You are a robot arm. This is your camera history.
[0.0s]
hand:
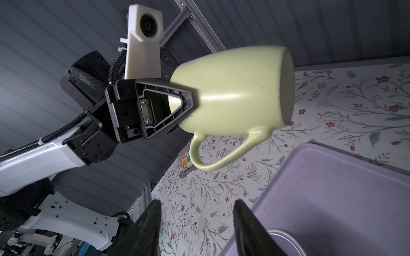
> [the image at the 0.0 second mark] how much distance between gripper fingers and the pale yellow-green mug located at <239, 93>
approximately 80 mm
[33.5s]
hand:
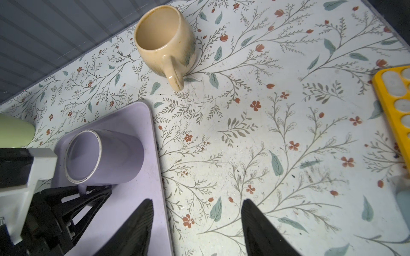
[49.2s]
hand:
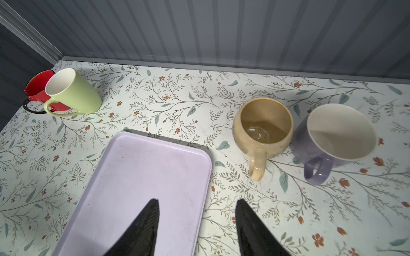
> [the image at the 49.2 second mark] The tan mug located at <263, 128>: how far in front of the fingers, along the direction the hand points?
approximately 212 mm
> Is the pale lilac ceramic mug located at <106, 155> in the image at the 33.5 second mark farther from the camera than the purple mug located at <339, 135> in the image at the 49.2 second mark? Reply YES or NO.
NO
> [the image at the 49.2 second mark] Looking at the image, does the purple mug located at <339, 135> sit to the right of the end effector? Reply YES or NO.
YES
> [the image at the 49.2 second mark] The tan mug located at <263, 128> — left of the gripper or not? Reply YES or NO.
NO
